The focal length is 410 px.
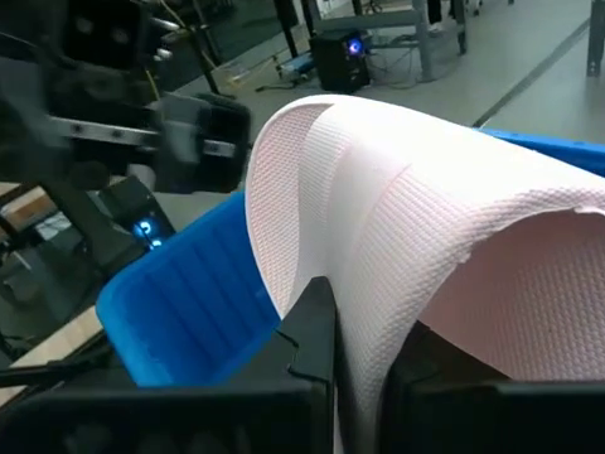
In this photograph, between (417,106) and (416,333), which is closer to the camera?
(416,333)

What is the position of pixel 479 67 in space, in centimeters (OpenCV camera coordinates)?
(142.9, -128.8, 327.8)

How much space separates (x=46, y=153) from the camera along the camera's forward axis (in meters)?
0.212

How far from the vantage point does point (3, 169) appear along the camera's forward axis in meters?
0.211

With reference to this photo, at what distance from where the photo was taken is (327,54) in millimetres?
3627

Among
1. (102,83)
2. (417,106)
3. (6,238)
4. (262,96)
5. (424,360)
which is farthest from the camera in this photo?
(262,96)

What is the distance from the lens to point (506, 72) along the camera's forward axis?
10.038ft

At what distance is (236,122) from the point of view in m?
0.276

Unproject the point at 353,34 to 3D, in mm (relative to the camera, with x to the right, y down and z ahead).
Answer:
(434, -1634, 3474)

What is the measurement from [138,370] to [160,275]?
0.158 m

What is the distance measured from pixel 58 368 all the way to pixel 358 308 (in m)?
0.699

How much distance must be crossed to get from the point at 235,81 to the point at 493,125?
3.372 meters

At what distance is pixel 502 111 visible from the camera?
2636 millimetres

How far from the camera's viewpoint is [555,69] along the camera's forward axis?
9.201 feet

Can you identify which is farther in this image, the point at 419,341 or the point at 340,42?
the point at 340,42

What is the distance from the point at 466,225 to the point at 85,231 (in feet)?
2.069

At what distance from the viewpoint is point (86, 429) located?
0.120 ft

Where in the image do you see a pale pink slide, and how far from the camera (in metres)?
(461, 240), 0.066 metres
